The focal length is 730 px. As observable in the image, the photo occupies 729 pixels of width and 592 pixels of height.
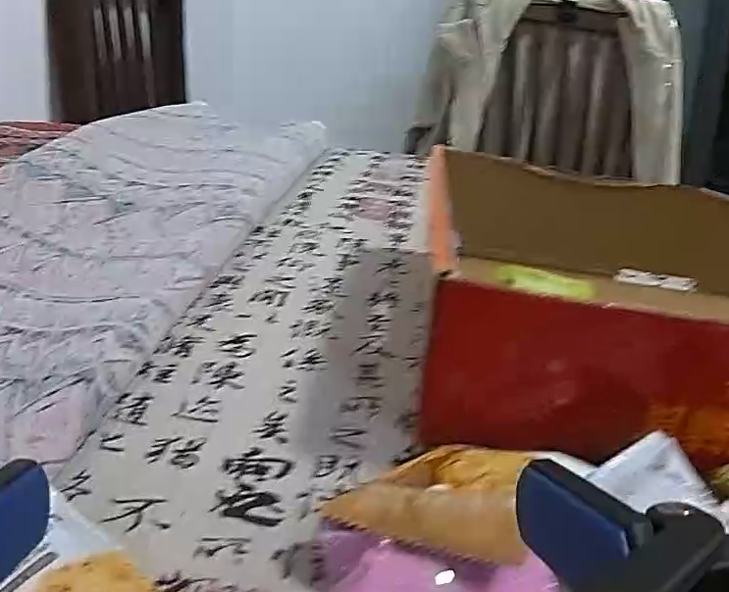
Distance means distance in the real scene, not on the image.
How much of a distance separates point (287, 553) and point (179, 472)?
0.173ft

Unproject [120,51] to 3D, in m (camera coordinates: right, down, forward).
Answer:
(-0.356, -0.364, 1.000)

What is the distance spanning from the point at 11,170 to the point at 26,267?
0.425ft

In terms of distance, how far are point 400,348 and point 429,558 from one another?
0.550 ft

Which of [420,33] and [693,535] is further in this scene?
[420,33]

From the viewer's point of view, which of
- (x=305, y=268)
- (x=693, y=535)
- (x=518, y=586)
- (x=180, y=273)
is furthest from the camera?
(x=305, y=268)

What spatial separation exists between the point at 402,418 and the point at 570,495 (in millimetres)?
185

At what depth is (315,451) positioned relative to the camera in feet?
0.890

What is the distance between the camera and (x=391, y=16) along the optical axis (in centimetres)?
187.9

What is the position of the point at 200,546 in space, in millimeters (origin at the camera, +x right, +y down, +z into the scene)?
(-50, 79, 218)

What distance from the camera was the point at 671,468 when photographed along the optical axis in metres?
0.224

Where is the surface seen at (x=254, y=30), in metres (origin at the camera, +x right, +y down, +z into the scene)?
(-0.276, -0.690, 1.807)

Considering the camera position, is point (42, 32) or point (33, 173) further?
point (42, 32)

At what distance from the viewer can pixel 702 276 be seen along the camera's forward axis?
0.470 m

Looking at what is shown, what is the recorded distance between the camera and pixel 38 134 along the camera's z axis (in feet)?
2.273

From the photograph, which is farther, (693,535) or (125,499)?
(125,499)

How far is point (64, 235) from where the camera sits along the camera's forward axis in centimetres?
40.9

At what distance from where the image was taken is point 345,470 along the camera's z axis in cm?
26.2

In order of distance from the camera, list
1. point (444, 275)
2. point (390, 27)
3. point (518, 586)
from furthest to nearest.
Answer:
point (390, 27) → point (444, 275) → point (518, 586)

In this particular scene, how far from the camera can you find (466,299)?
0.253 m

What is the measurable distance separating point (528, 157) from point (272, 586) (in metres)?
1.360

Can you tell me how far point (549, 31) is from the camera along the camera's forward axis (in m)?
1.390

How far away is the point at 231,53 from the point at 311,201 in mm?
1279
